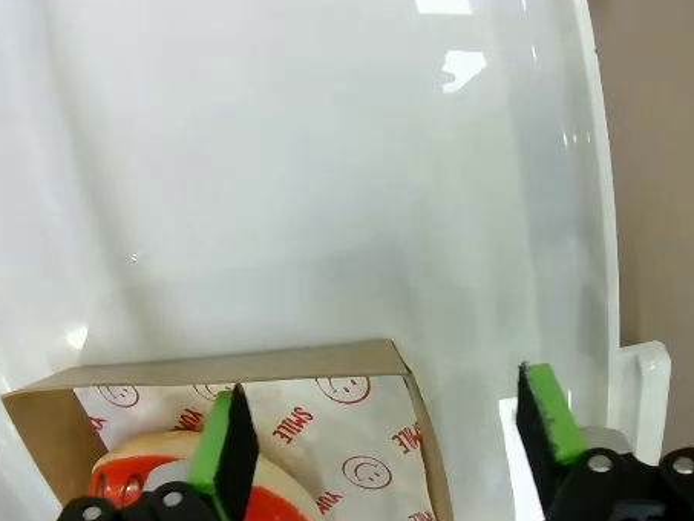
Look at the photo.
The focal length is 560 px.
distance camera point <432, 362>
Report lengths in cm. 16.7 centimeters
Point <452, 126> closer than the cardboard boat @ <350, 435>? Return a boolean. true
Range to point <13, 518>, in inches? 9.2 inches
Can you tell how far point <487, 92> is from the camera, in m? 0.136 meters
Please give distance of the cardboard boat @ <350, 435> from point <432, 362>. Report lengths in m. 0.040 meters
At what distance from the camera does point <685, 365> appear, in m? 0.165 meters
